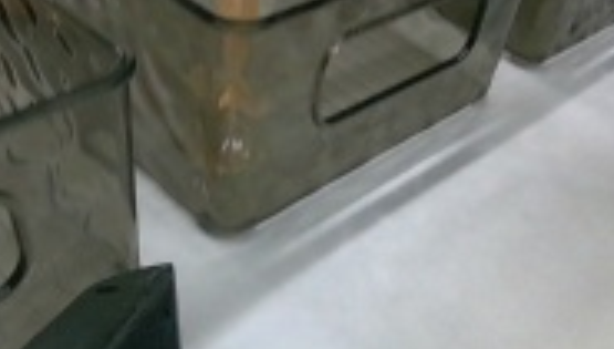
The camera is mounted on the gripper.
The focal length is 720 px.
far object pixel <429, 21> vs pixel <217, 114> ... pixel <429, 21>
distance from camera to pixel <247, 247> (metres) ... 0.232
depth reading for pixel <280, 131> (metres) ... 0.217
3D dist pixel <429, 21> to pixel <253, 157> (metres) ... 0.131
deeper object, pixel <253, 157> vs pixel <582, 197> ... pixel <582, 197>
